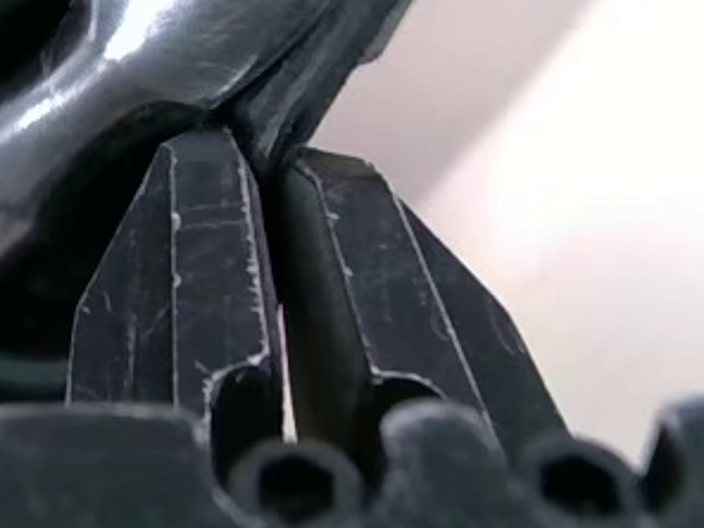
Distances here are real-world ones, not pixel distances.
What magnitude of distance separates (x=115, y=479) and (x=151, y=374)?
0.014 metres

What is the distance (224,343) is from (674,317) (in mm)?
104

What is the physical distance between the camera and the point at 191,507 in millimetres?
51

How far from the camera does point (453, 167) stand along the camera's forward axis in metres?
0.150

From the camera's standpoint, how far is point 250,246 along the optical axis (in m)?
0.078

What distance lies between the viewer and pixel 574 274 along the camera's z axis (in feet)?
0.496

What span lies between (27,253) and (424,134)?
69mm

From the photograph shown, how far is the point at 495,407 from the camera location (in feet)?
0.223

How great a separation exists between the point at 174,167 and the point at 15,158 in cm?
1.8

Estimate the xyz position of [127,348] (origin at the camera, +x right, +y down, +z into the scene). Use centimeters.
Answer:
(-1.6, 0.6, 6.9)

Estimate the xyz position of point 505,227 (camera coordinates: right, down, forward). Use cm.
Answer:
(2.3, -0.6, 15.0)

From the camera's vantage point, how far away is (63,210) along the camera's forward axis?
0.102 metres

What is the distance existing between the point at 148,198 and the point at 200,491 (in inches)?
1.68

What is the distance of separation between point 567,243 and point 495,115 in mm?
23

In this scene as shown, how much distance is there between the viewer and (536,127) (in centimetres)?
15.6

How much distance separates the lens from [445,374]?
0.069m

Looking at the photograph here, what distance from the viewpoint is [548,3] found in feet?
0.533

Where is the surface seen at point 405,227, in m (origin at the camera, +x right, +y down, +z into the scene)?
(0.005, -0.004, 0.087)
